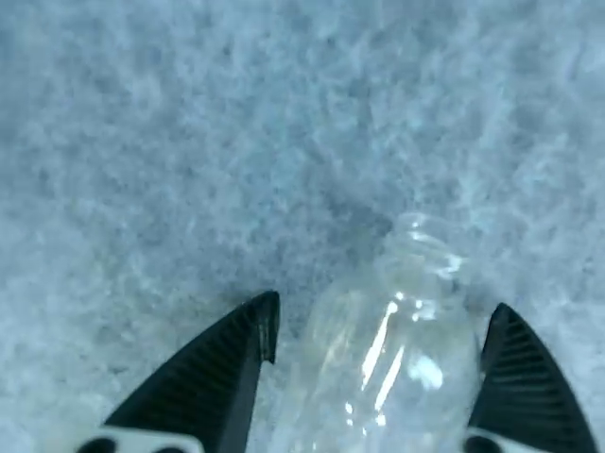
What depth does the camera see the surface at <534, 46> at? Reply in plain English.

From where the picture was taken, the surface at <534, 46> is about 9.1 centimetres away.

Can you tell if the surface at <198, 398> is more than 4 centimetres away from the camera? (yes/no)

Yes

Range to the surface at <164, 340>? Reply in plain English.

Along the camera's viewing axis, the surface at <164, 340> is 12.8 centimetres out.

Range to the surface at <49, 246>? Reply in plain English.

The depth at the surface at <49, 246> is 11.5 centimetres.

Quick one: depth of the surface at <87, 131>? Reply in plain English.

In camera coordinates, the surface at <87, 131> has a depth of 10.2 centimetres.

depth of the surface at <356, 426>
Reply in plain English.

In this image, the depth of the surface at <356, 426> is roughly 12.6 centimetres.

